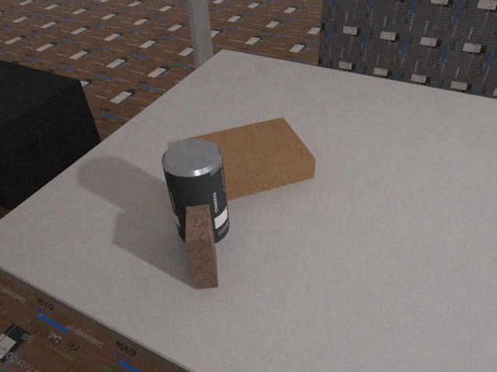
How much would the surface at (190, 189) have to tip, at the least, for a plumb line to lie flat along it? 0°
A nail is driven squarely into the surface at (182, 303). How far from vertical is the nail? 0°
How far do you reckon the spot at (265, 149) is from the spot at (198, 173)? 7.2 inches
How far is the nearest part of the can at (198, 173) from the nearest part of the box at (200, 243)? 0.4 inches
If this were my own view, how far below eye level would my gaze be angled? 42°
